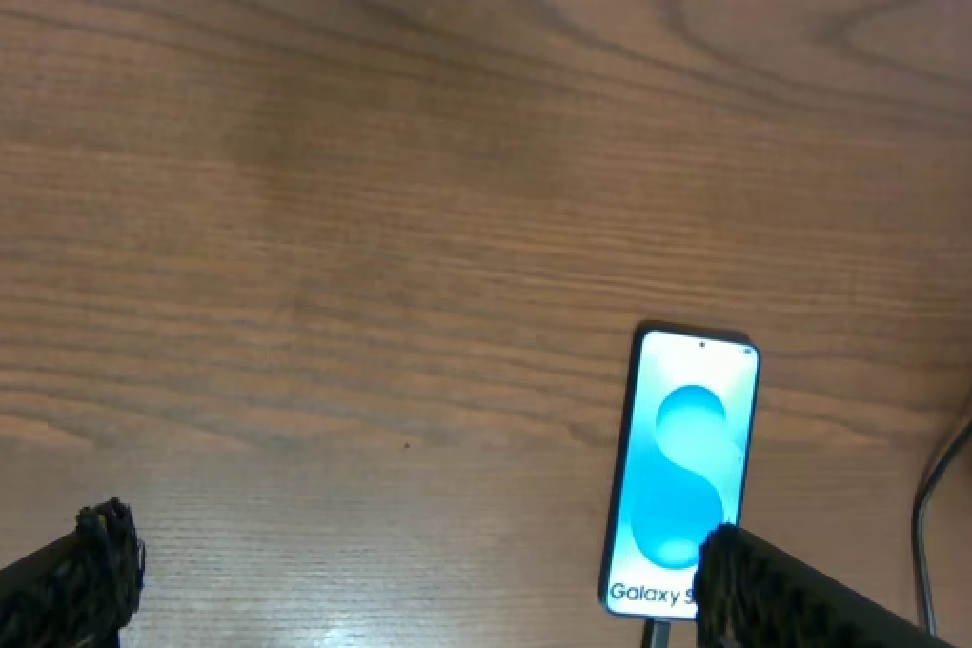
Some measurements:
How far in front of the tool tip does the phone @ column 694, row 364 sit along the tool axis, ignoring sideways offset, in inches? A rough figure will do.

9

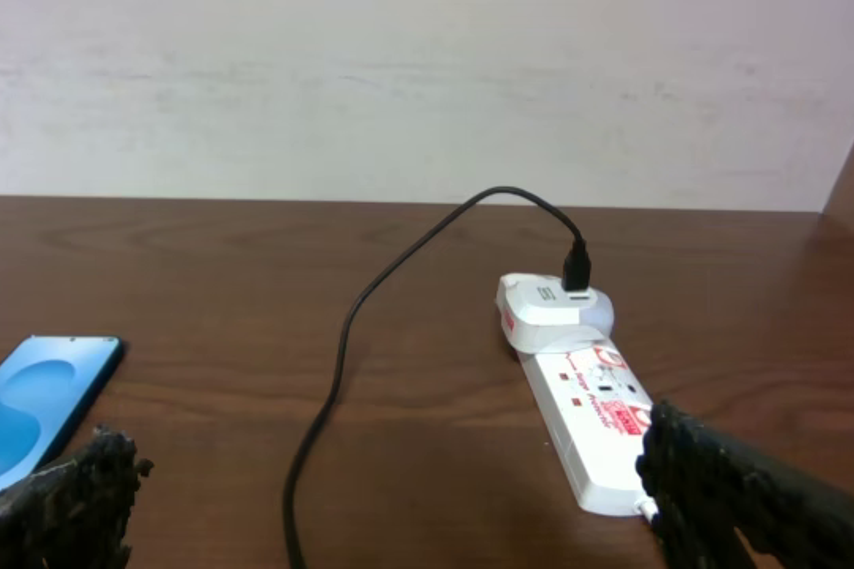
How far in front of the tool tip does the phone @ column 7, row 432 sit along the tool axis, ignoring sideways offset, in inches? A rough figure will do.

6

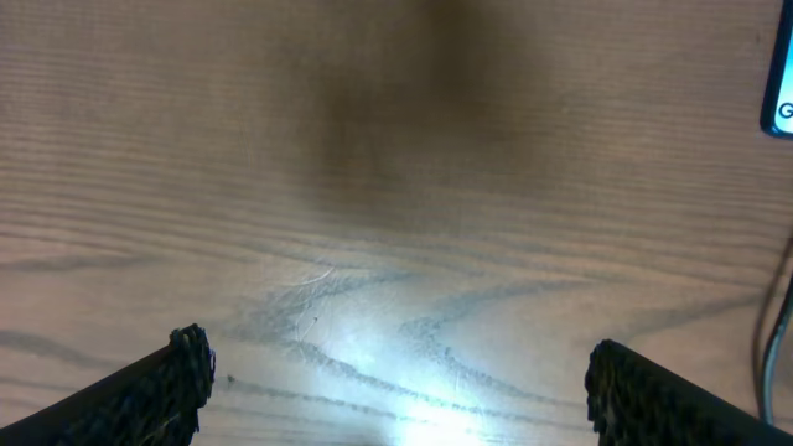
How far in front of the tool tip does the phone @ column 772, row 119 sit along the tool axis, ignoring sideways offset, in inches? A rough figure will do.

6

